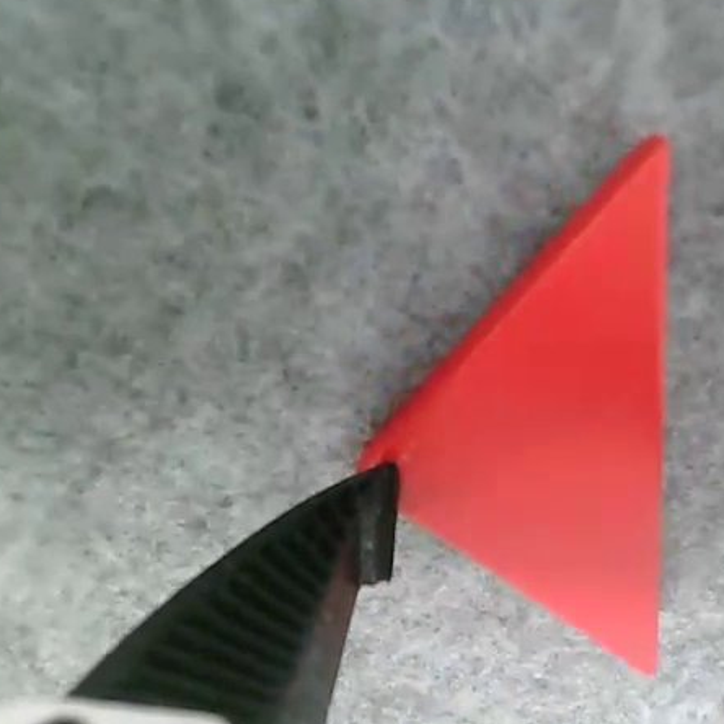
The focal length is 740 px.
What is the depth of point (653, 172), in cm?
9.9
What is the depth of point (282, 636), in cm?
9.0
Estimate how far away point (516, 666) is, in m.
0.148
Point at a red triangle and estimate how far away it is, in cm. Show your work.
Location: (525, 447)
Edge pixels: (409, 400), (662, 405)
Apparent size = sqrt((662 - 409)**2 + (405 - 400)**2) = 253 px
Physical size ~ 4.0 cm
Distance = focal length * physical size / apparent size = 740 * 4.0 / 253 = 11.7 cm
